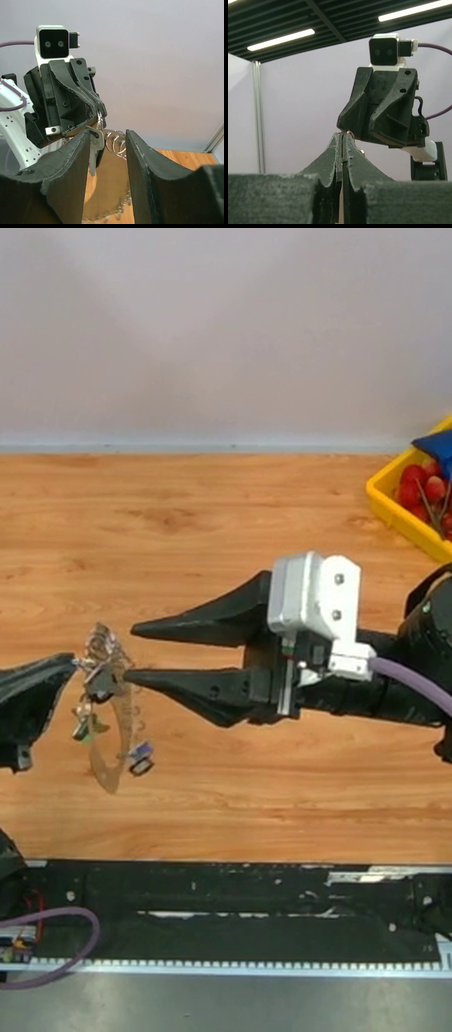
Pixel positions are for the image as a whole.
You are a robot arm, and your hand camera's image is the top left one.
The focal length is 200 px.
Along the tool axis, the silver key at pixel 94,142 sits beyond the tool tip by 0.013 meters.
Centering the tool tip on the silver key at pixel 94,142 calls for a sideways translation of 0.008 meters left.
